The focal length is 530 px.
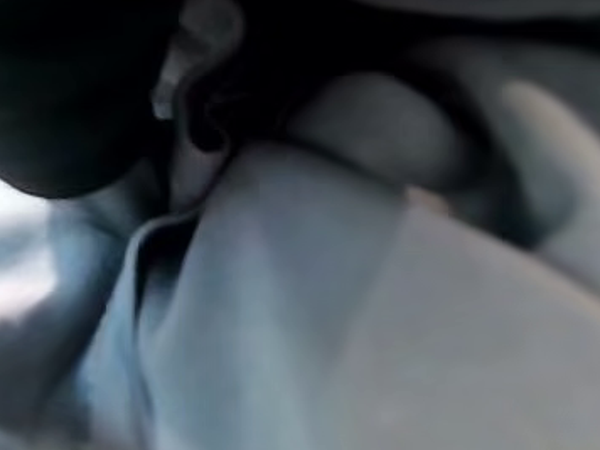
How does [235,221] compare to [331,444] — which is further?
[235,221]

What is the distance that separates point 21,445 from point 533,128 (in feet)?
0.368

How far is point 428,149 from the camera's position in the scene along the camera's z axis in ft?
0.302

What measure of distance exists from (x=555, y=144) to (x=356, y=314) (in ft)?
0.140

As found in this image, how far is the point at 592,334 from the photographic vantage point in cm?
7.3

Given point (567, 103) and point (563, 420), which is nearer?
point (563, 420)

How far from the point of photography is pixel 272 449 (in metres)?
0.076

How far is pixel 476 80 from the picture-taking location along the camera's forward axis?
0.098m

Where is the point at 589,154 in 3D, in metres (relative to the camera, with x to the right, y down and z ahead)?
(0.045, -0.011, 0.086)

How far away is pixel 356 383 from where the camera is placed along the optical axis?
75 millimetres

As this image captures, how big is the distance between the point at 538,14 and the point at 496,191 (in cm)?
3.1

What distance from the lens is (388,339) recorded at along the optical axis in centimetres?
7.7

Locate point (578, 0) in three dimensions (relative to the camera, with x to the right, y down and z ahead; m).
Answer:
(0.047, -0.038, 0.090)

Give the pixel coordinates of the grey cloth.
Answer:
[455,309]

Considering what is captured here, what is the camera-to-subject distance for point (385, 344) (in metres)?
0.077

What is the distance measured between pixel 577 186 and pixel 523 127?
1.3 cm

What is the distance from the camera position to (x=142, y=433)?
98 millimetres
